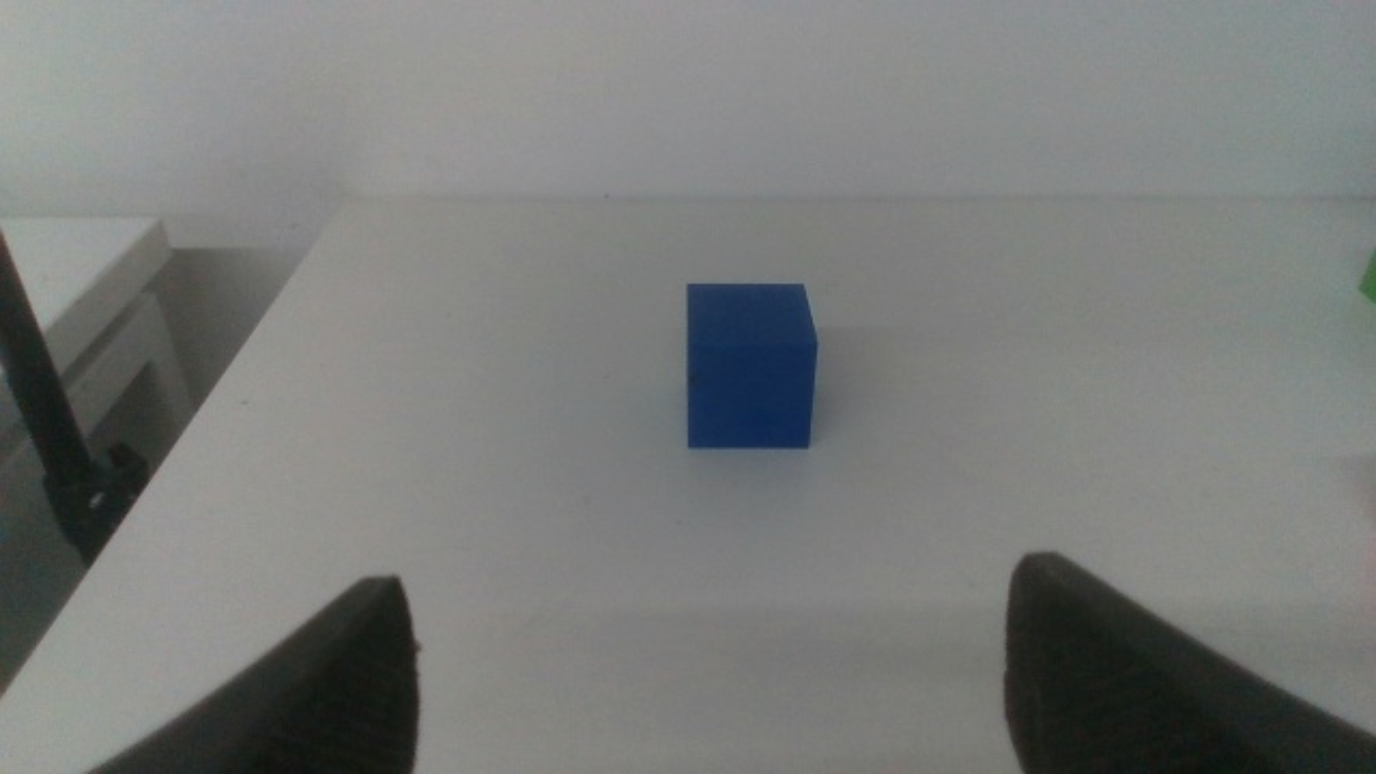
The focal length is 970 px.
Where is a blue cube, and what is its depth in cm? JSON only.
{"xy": [753, 366], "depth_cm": 37.2}
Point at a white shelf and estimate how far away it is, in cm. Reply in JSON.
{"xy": [74, 280], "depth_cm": 52.1}
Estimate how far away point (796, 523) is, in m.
0.362
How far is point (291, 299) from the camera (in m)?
0.510
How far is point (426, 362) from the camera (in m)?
0.457
